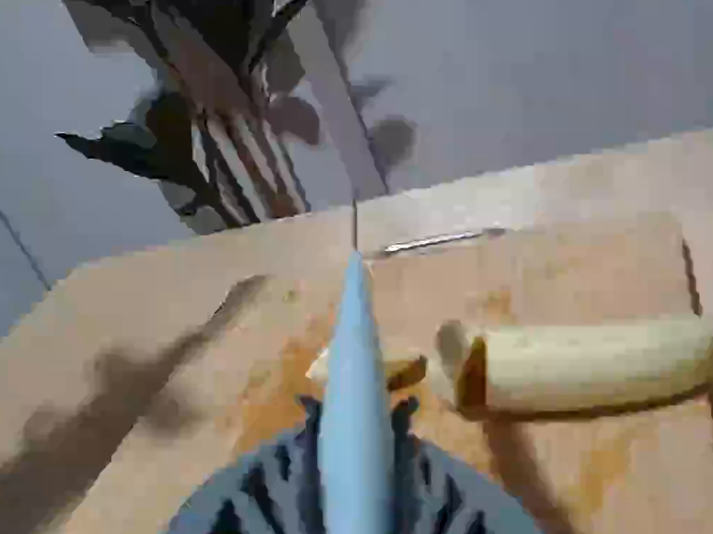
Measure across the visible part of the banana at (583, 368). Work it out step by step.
Actual size: about 2.9 cm
Opposite edges: (582, 325), (584, 410)
Size in the image = sqrt((584 - 582)^2 + (410 - 325)^2) = 85 px
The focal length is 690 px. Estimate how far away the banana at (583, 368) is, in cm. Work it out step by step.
Depth = focal length * actual size / size in the image = 690 * 2.9 / 85 = 23.5 cm
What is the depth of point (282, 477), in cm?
9.5
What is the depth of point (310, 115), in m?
1.534
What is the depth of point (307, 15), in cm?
154.1
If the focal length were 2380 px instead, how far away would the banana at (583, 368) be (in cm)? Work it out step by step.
Depth = focal length * actual size / size in the image = 2380 * 2.9 / 85 = 81.2 cm
